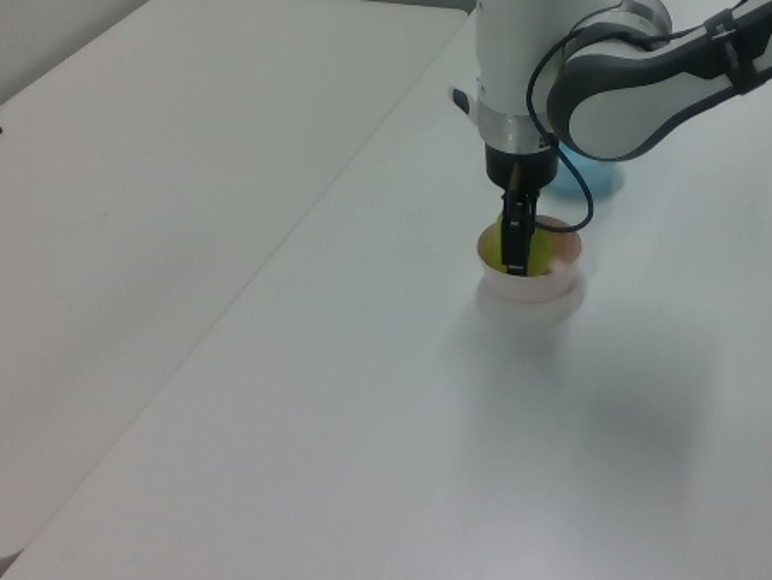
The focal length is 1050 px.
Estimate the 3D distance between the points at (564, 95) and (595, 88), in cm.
2.9
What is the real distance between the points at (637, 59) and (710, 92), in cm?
6.5
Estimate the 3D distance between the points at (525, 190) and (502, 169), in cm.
3.2
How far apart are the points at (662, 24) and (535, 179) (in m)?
0.20
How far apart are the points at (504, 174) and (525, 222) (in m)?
0.05
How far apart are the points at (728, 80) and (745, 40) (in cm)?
3.5
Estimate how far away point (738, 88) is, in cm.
84.0
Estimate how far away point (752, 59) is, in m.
0.82
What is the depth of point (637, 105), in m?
0.85
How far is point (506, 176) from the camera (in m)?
1.04
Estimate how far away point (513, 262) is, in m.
1.08
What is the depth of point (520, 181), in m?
1.04
